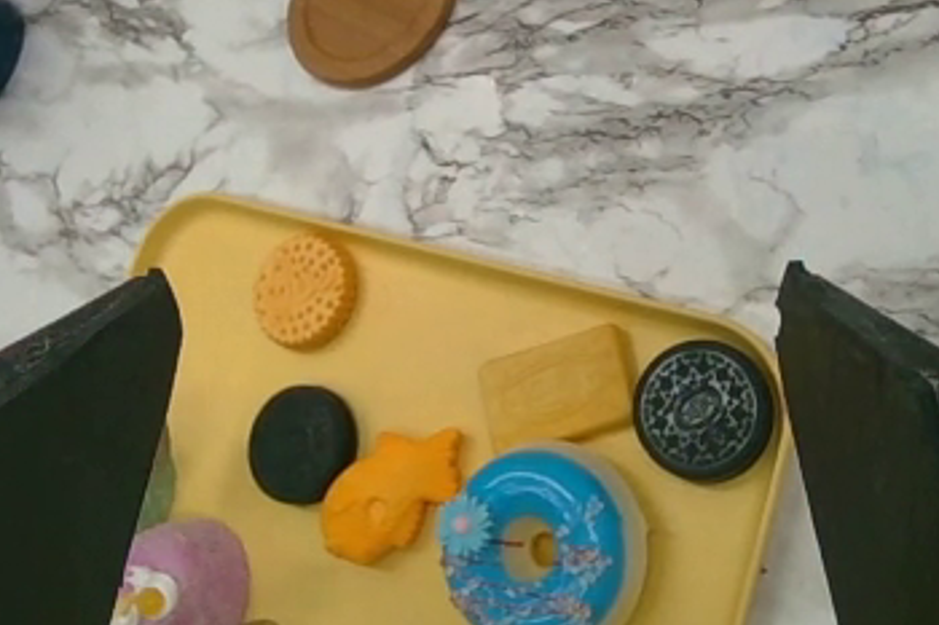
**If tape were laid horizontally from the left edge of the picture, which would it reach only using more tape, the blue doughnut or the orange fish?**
the blue doughnut

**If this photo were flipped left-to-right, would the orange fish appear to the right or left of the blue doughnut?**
right

